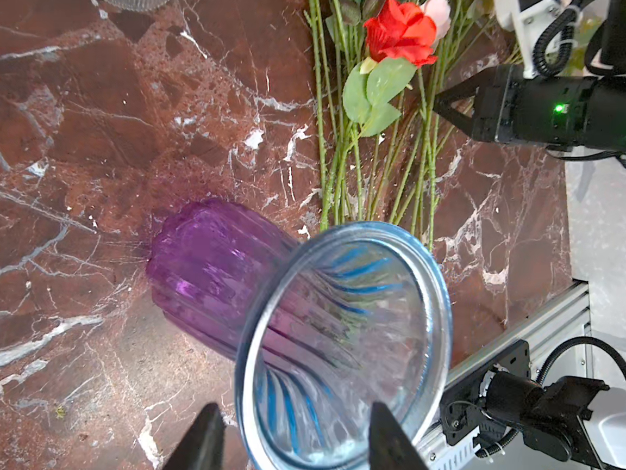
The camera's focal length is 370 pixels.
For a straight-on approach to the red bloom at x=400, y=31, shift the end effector 100 millimetres right and 78 millimetres up.
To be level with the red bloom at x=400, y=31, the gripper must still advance 302 millimetres.
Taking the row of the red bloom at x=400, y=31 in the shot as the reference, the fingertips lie below it.
